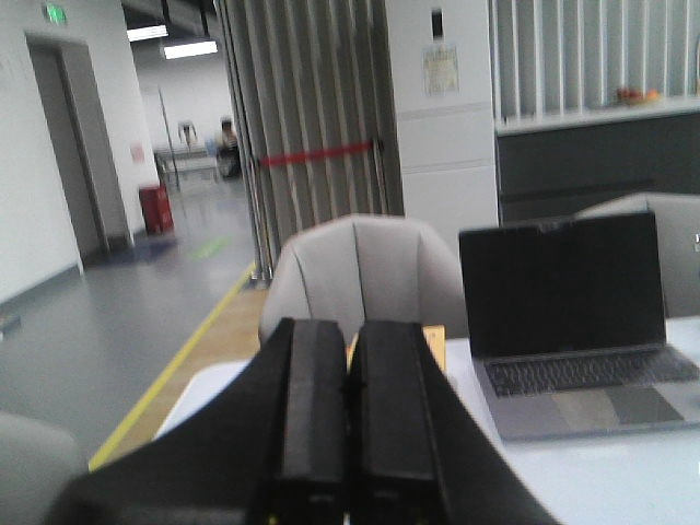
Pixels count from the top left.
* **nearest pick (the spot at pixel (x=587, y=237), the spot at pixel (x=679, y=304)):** spot at pixel (x=587, y=237)
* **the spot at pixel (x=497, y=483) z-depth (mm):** 70
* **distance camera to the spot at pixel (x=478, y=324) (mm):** 855
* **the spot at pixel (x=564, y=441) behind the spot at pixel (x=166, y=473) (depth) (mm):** 583
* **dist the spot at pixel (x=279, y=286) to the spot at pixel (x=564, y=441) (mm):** 687
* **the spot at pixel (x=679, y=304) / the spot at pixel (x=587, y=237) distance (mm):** 411
